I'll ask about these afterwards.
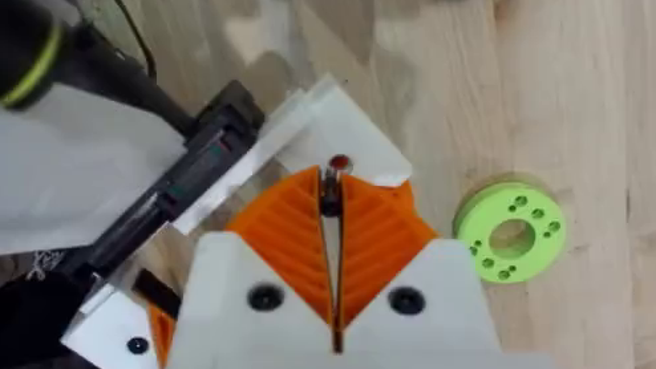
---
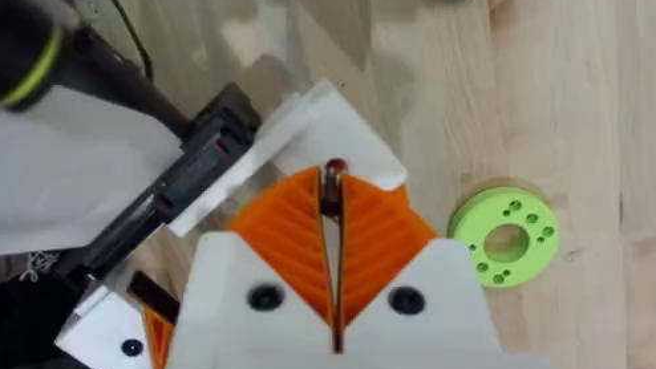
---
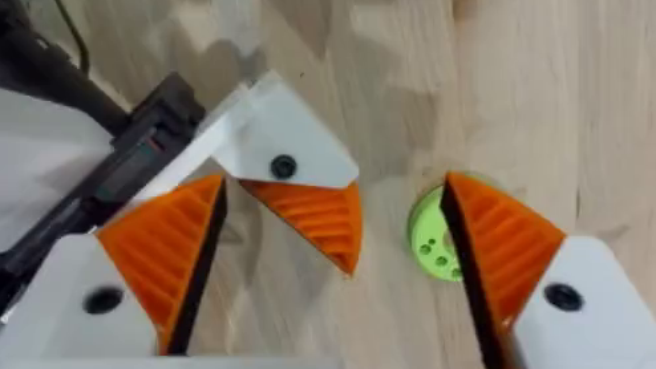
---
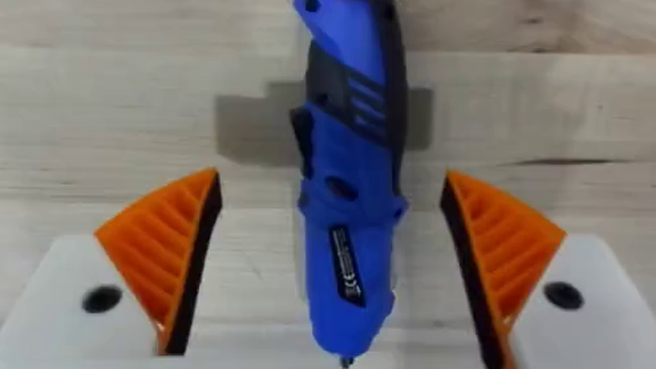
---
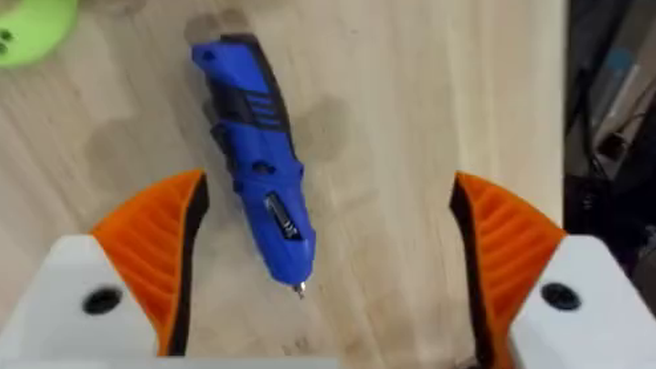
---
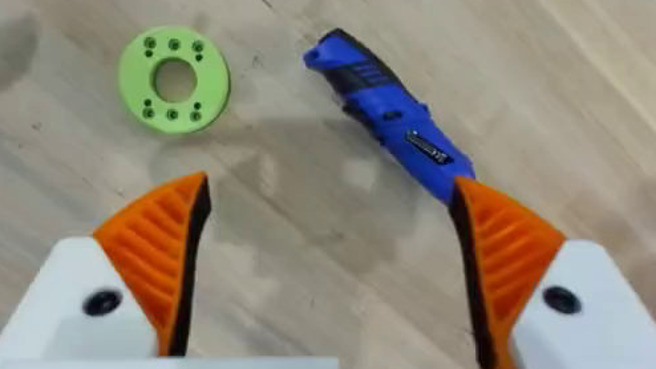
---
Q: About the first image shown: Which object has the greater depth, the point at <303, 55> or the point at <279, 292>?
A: The point at <303, 55>
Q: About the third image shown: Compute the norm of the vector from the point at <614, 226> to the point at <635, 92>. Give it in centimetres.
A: 12.2cm
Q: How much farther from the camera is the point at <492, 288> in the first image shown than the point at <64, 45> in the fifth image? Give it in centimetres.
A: 15.3cm
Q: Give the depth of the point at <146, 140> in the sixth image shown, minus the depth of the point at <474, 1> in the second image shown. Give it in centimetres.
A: 6.8cm
